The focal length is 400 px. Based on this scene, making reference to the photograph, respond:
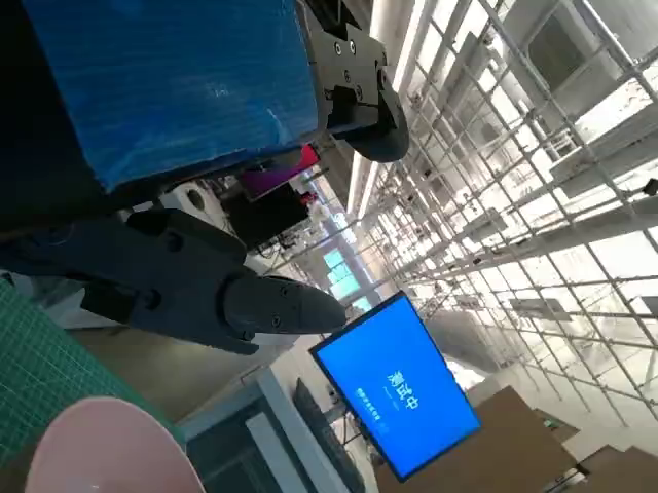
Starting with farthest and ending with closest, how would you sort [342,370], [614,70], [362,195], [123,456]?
[362,195], [614,70], [342,370], [123,456]

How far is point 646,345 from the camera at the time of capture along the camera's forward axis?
350.8cm

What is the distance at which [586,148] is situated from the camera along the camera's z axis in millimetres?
2963

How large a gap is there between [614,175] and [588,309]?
5.763 ft

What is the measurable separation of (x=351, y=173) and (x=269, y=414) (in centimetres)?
464.1

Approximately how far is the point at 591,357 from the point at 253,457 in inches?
177.28

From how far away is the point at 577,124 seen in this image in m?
2.98

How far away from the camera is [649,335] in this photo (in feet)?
11.30

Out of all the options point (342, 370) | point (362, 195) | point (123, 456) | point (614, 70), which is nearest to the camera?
point (123, 456)

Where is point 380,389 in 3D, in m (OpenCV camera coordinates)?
(0.147, 0.387, 1.107)

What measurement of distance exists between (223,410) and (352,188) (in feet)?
14.88

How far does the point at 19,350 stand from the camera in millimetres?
373

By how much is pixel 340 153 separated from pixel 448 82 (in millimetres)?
1772

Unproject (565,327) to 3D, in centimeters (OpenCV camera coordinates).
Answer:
(272.2, 89.2, 456.8)

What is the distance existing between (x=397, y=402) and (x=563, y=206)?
324.2 cm

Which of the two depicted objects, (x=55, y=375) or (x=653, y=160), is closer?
(x=55, y=375)

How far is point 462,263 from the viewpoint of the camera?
5715 mm

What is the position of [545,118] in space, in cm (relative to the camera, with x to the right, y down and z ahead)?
(174.9, -104.9, 321.1)

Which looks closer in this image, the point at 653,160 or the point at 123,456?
the point at 123,456

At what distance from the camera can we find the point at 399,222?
5827 millimetres

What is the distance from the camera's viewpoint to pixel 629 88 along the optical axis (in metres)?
2.49

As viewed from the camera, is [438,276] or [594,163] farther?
[438,276]

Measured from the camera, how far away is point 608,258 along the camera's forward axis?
3.49 metres
